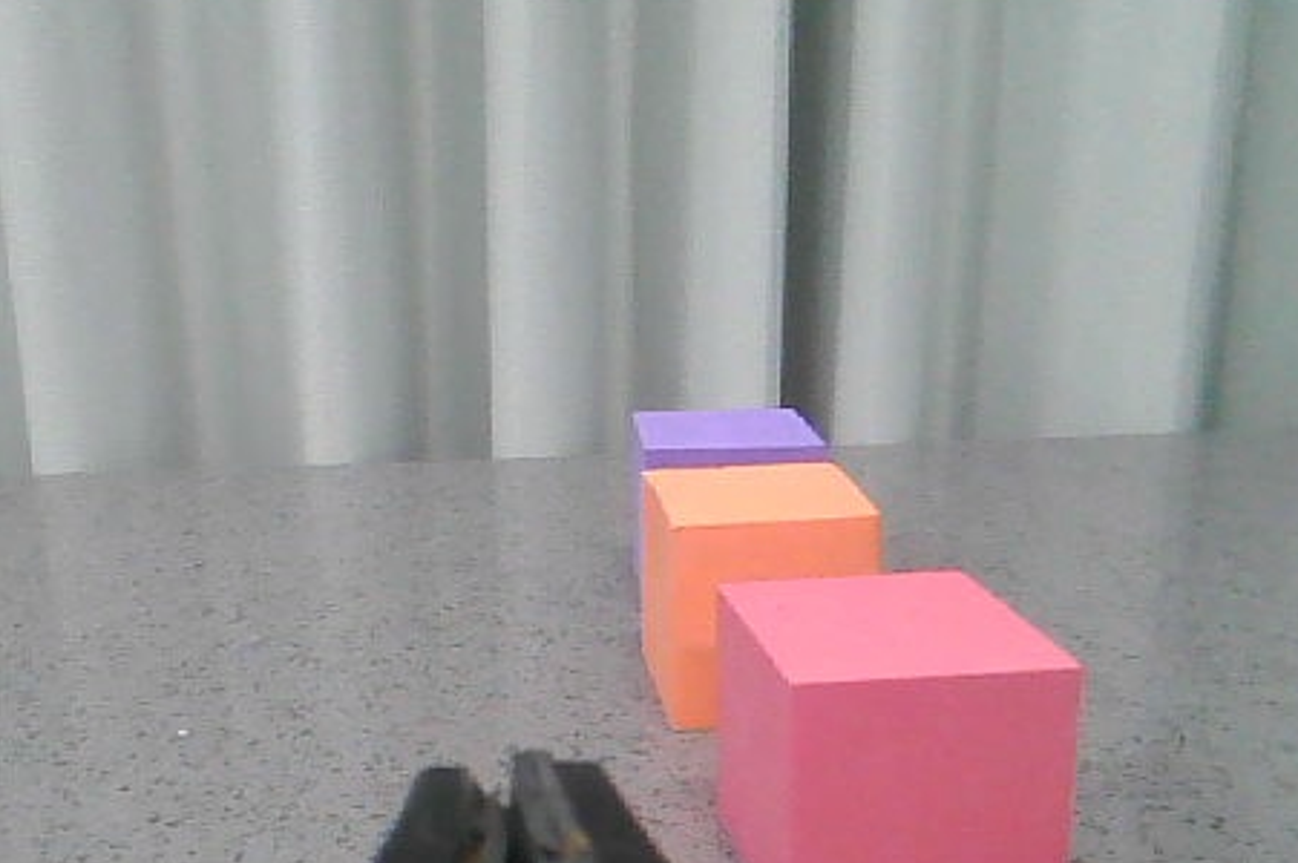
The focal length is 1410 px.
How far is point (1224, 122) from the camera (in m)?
0.686
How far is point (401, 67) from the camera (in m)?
0.690
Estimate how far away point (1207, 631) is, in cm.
46.0
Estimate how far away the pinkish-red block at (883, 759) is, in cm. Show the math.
Actual size ≈ 7.8 cm
Edge pixels: (720, 759), (1074, 759)
Apparent size = 1074 - 720 = 354 px
Depth = focal length × actual size / apparent size = 1410 × 7.8 / 354 = 31.1 cm
